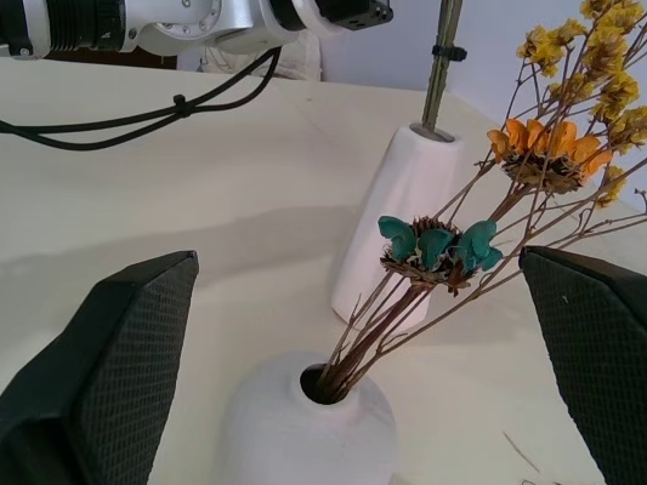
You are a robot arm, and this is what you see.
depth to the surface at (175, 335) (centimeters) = 9.0
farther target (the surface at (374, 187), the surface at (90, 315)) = surface at (374, 187)
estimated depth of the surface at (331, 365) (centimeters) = 19.3
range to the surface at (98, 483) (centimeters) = 6.2
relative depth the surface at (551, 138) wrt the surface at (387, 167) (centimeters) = -16.1
